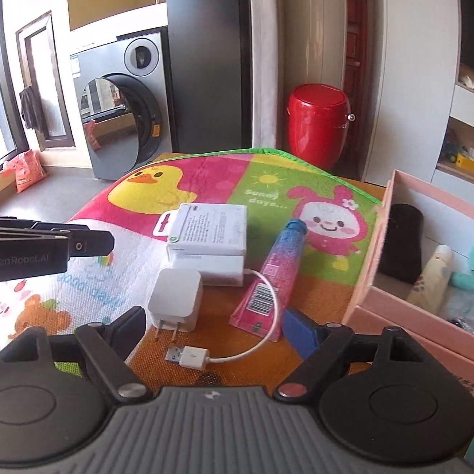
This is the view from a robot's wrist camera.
1. To move the pink open box at (428, 328) toward the middle of the image, do I slide it right or left?
Left
2. If the image were flipped so that up becomes down, which side of the white plug charger at (176, 299) would the pink-blue tube at (275, 277) be on, left or right?
Right
